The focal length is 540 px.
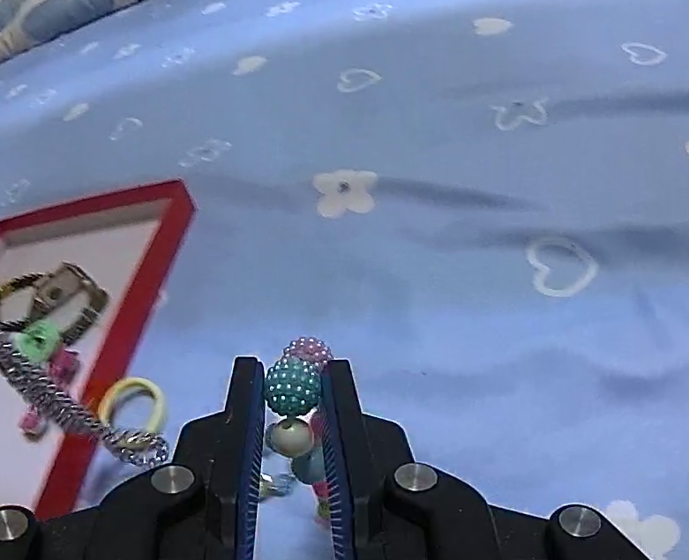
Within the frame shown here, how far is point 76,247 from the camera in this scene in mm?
389

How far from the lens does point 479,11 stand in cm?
46.9

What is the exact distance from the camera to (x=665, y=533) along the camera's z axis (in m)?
0.151

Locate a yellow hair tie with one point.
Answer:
[134, 401]

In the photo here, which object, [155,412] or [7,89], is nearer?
[155,412]

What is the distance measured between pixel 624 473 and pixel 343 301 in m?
0.162

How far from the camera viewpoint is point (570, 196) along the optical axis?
285 mm

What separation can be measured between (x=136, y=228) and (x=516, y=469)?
31.0cm

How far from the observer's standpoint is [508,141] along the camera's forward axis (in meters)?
0.330

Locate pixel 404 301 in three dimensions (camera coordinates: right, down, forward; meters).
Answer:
(0.030, 0.011, 0.270)

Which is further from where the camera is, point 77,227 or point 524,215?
point 77,227

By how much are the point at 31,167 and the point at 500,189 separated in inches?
19.36

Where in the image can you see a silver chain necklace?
(28, 366)

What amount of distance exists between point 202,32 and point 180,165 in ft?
1.032

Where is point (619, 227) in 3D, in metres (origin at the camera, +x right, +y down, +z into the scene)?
(0.146, -0.024, 0.260)

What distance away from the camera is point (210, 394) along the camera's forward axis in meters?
0.261

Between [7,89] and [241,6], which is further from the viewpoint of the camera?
[7,89]

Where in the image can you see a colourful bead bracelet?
[295, 388]

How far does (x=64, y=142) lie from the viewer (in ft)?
1.752

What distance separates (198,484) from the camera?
3.05 inches
